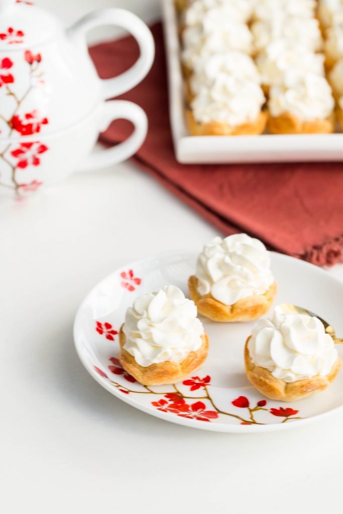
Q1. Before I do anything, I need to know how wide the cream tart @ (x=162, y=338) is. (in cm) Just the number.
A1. 4.4

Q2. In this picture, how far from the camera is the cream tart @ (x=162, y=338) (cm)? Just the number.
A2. 55.6

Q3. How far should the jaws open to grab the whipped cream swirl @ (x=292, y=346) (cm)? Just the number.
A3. 4.4

